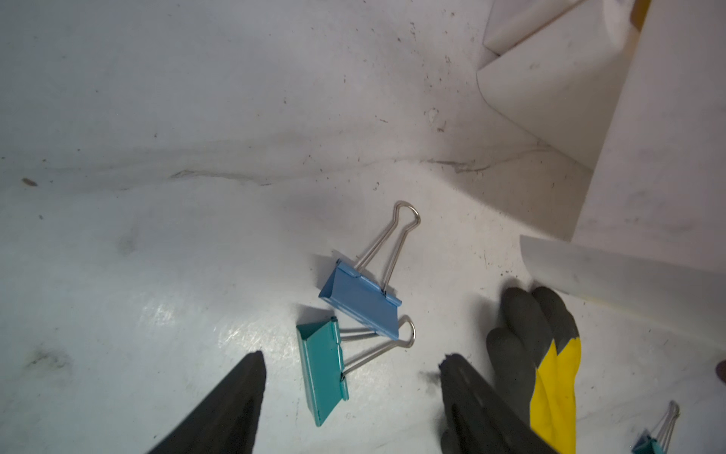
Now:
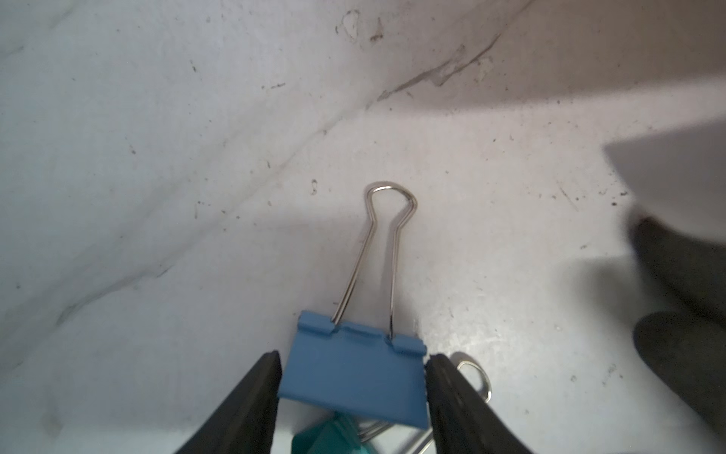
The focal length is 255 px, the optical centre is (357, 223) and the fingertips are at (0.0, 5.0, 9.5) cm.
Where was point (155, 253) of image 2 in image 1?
[266, 170]
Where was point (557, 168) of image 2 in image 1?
[487, 244]
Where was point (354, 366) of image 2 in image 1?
[364, 294]
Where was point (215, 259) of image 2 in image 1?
[302, 194]
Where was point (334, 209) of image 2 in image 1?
[380, 204]
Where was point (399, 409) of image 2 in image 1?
[383, 327]
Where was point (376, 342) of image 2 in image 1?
[376, 288]
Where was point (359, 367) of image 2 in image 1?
[366, 295]
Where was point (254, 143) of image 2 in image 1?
[356, 142]
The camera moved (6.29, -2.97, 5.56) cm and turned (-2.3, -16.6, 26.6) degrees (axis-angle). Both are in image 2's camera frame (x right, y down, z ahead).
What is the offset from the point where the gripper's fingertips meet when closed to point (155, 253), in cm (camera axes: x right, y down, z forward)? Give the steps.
In image 1: (266, 170)
Lens distortion: small
With the camera's turn undone = (266, 170) rotated by (2.3, 16.6, -26.6) degrees = (326, 191)
Parallax in x = 326 − 155 = 171 px
Pixels from centre = 326 − 357 = -31 px
Depth = (focal length × move right − pixels from centre × move ahead) / parallax = (255 × 6.29 − (-31) × 5.56) / 171 = (1603.95 − (-172.36)) / 171 = 1776.31 / 171 = 10.4 cm
Right of the camera = (x − centre x) × depth / focal length = (155 − 357) × 10.4 / 255 = -8.2 cm
Down from the camera = (y − centre y) × depth / focal length = (253 − 223) × 10.4 / 255 = 1.2 cm
From the fingertips = (right, down, depth) − fingertips = (-8.2, 1.2, 10.4) − (0.0, 5.0, 9.5) = (-8.2, -3.8, 0.9) cm
If I closed now, would that point be between the fingertips? no
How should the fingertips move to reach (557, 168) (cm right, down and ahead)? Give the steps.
In image 1: (487, 244)
Lens distortion: small, but non-square pixels can throw off triangulation
Estimated depth ≈ 10.6 cm
Right of the camera ≈ 8.4 cm
Down from the camera ≈ -2.1 cm
From the fingertips = (right, down, depth) − fingertips = (8.4, -2.1, 10.6) − (0.0, 5.0, 9.5) = (8.4, -7.1, 1.1) cm
If I closed now, would that point be between the fingertips? no
